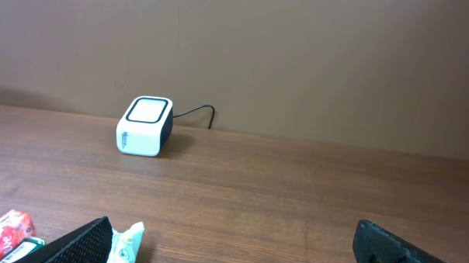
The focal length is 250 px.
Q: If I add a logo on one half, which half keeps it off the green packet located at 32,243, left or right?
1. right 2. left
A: 1. right
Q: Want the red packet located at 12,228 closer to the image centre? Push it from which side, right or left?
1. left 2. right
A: 1. left
